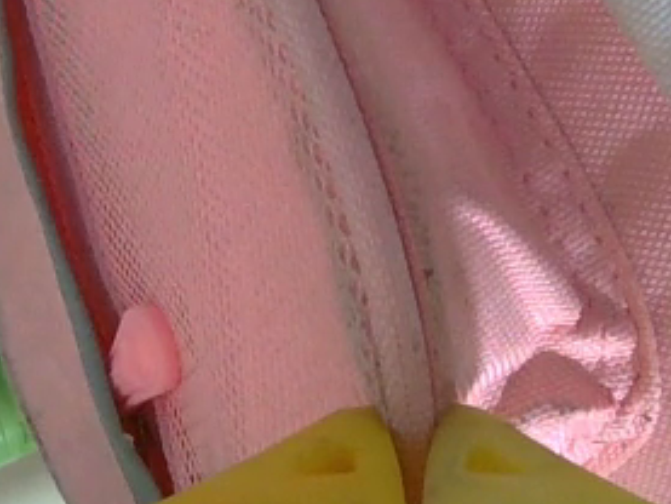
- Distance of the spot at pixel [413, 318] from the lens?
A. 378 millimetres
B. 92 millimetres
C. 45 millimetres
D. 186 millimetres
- B
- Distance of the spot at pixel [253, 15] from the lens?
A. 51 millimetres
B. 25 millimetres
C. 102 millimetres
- C
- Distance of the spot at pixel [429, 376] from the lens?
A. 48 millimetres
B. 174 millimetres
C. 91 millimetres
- C
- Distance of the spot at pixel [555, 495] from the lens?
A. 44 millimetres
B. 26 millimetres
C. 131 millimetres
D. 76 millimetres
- D
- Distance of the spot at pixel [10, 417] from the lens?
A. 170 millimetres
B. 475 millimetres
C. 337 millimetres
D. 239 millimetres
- B
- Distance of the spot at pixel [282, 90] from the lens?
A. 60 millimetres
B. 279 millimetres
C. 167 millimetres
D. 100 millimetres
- D
